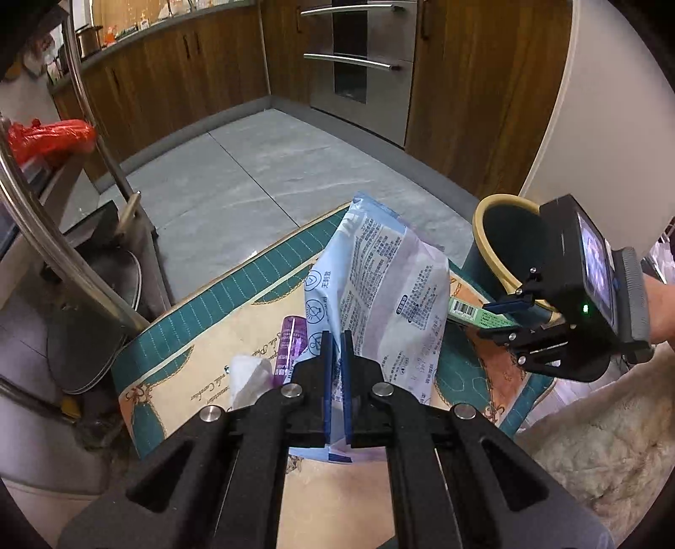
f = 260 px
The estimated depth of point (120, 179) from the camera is 20.9 in.
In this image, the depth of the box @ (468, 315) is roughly 9.4 in.
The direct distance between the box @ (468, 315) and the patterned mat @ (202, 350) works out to 12.3 in.
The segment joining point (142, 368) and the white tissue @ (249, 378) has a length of 7.3 in.
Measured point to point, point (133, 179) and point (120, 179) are 28.7 in apart.
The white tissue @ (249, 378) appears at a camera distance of 9.0 in.
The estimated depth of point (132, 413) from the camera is 9.1 in.
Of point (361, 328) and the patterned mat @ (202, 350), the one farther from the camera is the patterned mat @ (202, 350).
